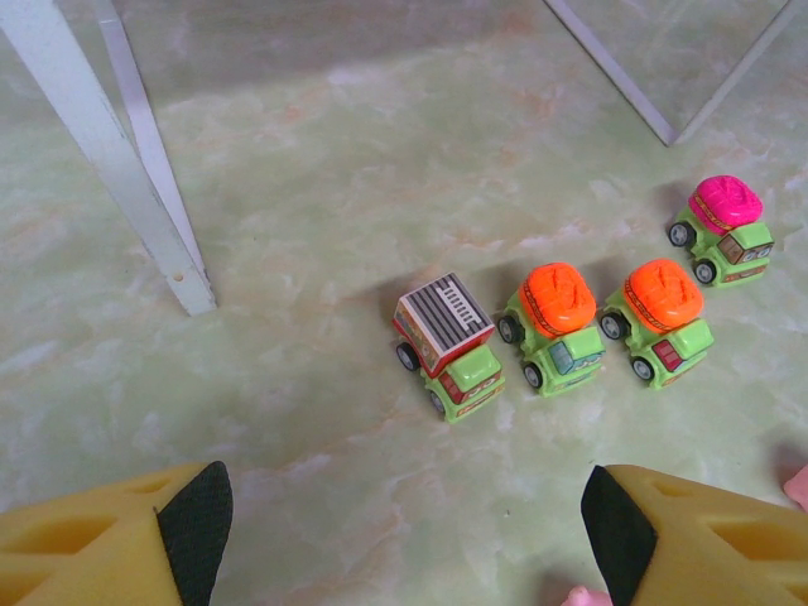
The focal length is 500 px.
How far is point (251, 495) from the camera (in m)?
0.186
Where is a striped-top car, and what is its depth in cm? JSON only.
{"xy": [445, 327], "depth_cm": 18.6}
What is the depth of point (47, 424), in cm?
18.9
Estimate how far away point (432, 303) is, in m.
0.190
